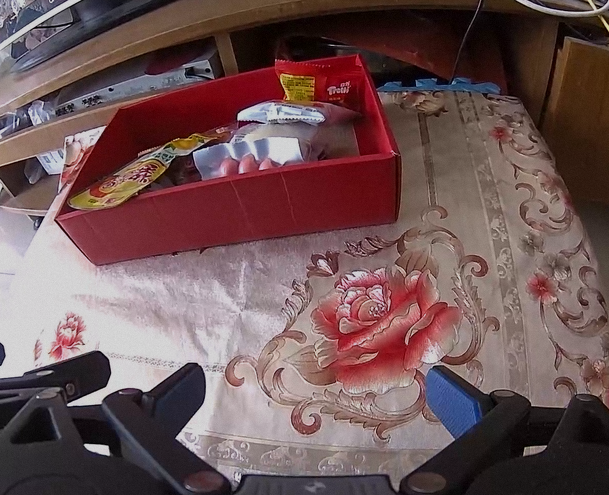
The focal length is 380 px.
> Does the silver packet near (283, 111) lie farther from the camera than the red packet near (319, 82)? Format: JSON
{"value": false}
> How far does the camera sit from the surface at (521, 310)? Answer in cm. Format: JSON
{"value_cm": 22.9}
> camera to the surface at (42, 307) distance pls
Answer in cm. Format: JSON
{"value_cm": 30.6}
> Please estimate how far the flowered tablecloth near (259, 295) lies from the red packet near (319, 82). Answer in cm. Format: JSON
{"value_cm": 20.1}
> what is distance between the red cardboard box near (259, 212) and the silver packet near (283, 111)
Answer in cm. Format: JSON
{"value_cm": 8.1}
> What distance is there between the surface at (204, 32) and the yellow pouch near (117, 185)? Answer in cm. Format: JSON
{"value_cm": 21.1}
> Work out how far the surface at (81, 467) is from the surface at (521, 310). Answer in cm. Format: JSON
{"value_cm": 26.1}
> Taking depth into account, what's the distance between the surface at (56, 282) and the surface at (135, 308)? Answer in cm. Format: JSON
{"value_cm": 12.0}
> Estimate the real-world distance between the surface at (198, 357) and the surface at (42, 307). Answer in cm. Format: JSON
{"value_cm": 19.3}
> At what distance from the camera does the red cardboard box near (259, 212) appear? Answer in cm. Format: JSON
{"value_cm": 28.0}
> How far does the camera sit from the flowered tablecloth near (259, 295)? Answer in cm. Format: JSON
{"value_cm": 27.6}
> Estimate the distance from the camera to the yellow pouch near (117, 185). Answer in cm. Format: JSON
{"value_cm": 29.0}
